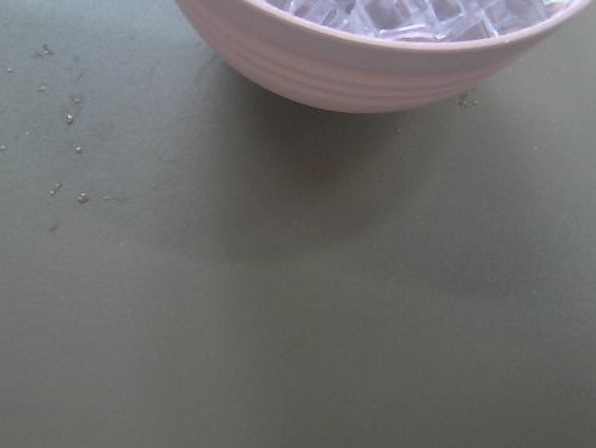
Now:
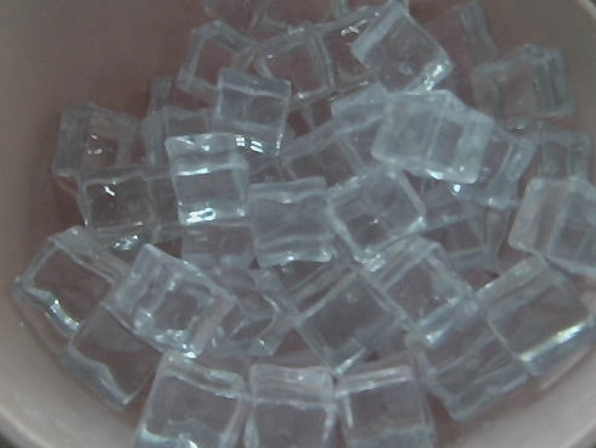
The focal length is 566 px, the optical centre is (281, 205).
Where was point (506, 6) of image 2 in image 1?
out of view
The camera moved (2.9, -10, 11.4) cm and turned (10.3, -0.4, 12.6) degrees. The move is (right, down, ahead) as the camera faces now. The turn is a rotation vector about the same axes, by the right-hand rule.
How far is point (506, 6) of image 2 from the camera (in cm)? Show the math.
Match in image 1: out of view, so can't triangulate
Estimated depth ≈ 19.3 cm
